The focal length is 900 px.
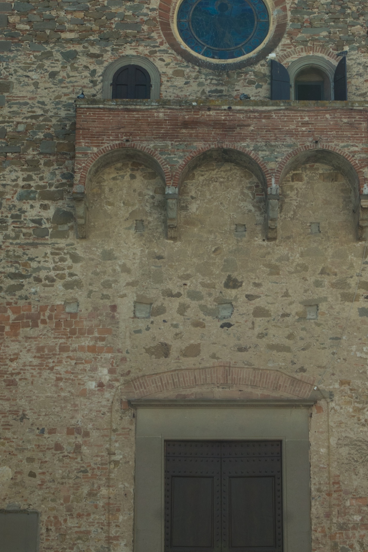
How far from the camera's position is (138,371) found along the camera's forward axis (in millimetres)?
10656

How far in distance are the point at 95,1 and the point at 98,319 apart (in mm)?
4275

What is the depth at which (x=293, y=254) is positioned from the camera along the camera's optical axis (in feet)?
36.0

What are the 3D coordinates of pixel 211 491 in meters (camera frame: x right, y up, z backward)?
(0.32, -2.45, -10.47)

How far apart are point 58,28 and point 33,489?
5770 millimetres

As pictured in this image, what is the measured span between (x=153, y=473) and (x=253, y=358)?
173 cm

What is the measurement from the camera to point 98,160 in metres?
10.8

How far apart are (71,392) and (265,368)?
89.2 inches

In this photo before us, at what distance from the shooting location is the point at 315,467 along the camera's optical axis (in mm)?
10366

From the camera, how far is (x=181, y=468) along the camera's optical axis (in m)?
10.5

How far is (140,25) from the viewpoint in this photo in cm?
1166

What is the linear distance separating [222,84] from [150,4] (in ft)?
4.91

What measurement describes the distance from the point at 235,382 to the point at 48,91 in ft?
14.4

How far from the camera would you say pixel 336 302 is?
425 inches

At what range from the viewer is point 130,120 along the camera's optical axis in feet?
35.6

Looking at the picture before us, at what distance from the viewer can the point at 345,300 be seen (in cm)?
1080

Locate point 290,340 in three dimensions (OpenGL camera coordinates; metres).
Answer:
(1.27, -0.76, -10.71)

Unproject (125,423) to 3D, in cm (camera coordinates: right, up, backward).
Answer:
(-67, -169, -1053)
